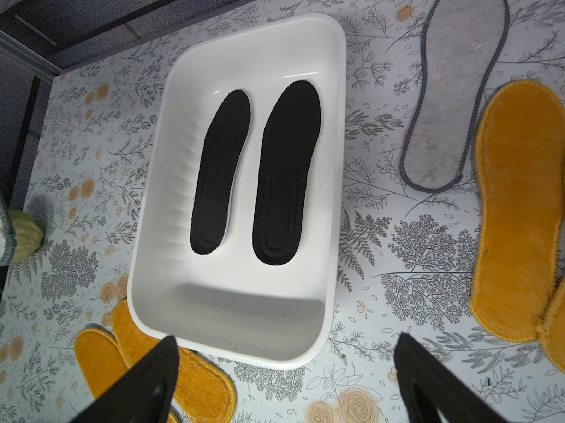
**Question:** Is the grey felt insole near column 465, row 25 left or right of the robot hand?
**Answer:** Right, I think.

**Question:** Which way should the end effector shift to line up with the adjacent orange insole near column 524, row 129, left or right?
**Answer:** Right for the adjacent orange insole near column 524, row 129.

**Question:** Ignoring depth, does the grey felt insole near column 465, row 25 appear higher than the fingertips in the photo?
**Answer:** Yes.

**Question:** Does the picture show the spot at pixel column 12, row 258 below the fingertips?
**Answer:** No.

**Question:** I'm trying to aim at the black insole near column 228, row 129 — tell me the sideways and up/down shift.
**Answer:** Needs 8.4 cm to the left and 3.4 cm up to point at the black insole near column 228, row 129.

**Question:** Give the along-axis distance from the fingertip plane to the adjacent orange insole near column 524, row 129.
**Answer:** Roughly 18.3 cm.

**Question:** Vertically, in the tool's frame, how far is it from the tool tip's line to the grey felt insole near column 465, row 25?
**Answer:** Estimate: 14.8 cm up.

